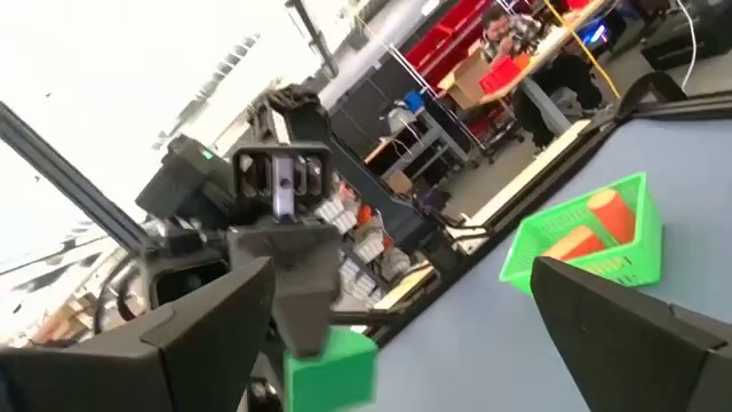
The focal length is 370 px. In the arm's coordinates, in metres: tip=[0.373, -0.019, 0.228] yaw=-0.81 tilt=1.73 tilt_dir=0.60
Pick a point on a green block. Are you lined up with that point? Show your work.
Green block: pixel (328, 381)
Going straight down, the gripper lands: below the image
Gap right in the image: about -0.060 m
Gap up in the image: about 0.034 m
Image right, in the arm's axes = (cos(yaw), sin(yaw)) = (cos(-0.81), sin(-0.81)) = (0.689, -0.724)
Image up, in the arm's axes = (-sin(yaw), cos(yaw)) = (0.724, 0.689)
Move = gap right * image right + gap up * image up = -0.060 * (0.689, -0.724) + 0.034 * (0.724, 0.689) = (-0.017, 0.067) m
New position = tip + move = (0.373, -0.019) + (-0.017, 0.067) = (0.356, 0.048) m
Length of the move = sqrt((-0.017)^2 + 0.067^2) = 0.069 m
Lined up (within 0.02 m)? 0.069 >= 0.02, so no
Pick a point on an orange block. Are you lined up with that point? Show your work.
Orange block: pixel (606, 204)
Going straight down, the gripper lands: below the image
Gap right in the image: about 0.155 m
Gap up in the image: about 0.261 m
Image right, in the arm's axes = (cos(yaw), sin(yaw)) = (cos(-0.81), sin(-0.81)) = (0.689, -0.724)
Image up, in the arm's axes = (-sin(yaw), cos(yaw)) = (0.724, 0.689)
Move = gap right * image right + gap up * image up = 0.155 * (0.689, -0.724) + 0.261 * (0.724, 0.689) = (0.296, 0.068) m
New position = tip + move = (0.373, -0.019) + (0.296, 0.068) = (0.669, 0.049) m
Length of the move = sqrt(0.296^2 + 0.068^2) = 0.304 m
Lined up (within 0.02 m)? 0.304 >= 0.02, so no
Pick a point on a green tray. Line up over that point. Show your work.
Green tray: pixel (626, 263)
Going straight down, the gripper lands: below the image
Gap right in the image: about 0.114 m
Gap up in the image: about 0.209 m
Image right, in the arm's axes = (cos(yaw), sin(yaw)) = (cos(-0.81), sin(-0.81)) = (0.689, -0.724)
Image up, in the arm's axes = (-sin(yaw), cos(yaw)) = (0.724, 0.689)
Move = gap right * image right + gap up * image up = 0.114 * (0.689, -0.724) + 0.209 * (0.724, 0.689) = (0.230, 0.061) m
New position = tip + move = (0.373, -0.019) + (0.230, 0.061) = (0.603, 0.042) m
Length of the move = sqrt(0.230^2 + 0.061^2) = 0.238 m
Lined up already (within 0.02 m)? 0.238 >= 0.02, so no
